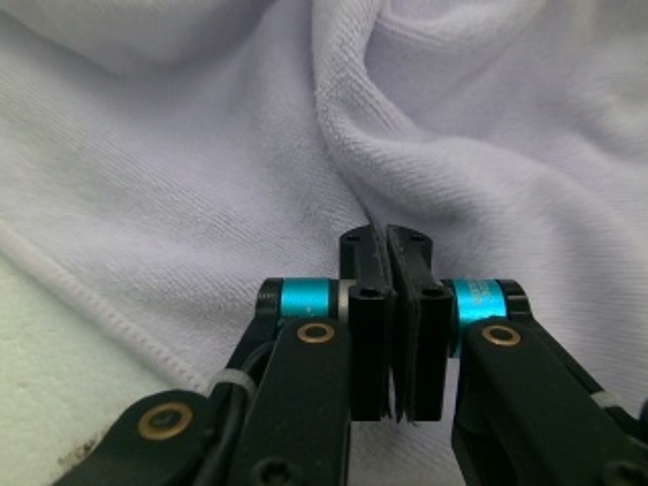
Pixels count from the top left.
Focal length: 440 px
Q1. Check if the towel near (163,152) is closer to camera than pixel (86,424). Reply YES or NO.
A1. NO

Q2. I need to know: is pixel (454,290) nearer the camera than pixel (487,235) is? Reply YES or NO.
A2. YES

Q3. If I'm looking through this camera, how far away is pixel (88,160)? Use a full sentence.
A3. From where the picture was taken, pixel (88,160) is about 13.6 centimetres away.

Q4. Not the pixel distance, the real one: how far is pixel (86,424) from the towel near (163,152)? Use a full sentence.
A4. The distance from pixel (86,424) to the towel near (163,152) is 8.1 centimetres.

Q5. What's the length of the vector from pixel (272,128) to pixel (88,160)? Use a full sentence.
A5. The direct distance between pixel (272,128) and pixel (88,160) works out to 5.7 centimetres.

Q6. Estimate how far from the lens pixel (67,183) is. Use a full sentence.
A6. In camera coordinates, pixel (67,183) has a depth of 14.3 centimetres.

